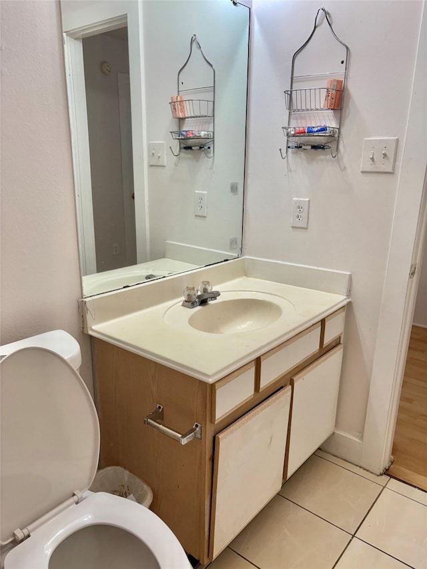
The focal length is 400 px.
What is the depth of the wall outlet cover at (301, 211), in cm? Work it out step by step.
Endpoints: (301, 198), (299, 229)
True span ≈ 13.4 cm
Span in pixels = √((301 − 299)² + (229 − 198)²) = 31 px
Distance from the camera = focal length × true span ÷ span in pixels = 400 × 13.4 ÷ 31 = 172.9 cm
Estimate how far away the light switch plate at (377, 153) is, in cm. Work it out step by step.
Endpoints: (361, 155), (396, 155)
True span ≈ 13.1 cm
Span in pixels = 396 − 361 = 35 px
Distance from the camera = focal length × true span ÷ span in pixels = 400 × 13.1 ÷ 35 = 149.7 cm
